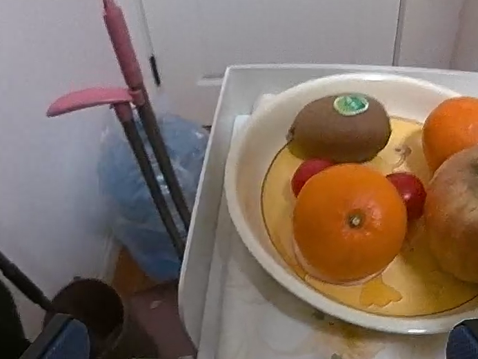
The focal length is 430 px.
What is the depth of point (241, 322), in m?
0.21
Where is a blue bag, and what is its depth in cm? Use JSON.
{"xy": [123, 186], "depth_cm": 81.6}
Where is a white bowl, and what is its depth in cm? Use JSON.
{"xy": [245, 218], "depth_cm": 21.4}
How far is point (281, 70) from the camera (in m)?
0.30
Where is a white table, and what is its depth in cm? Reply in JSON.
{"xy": [197, 259], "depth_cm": 20.6}
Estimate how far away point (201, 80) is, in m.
1.30
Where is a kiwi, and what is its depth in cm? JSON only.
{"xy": [340, 128], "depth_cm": 25.3}
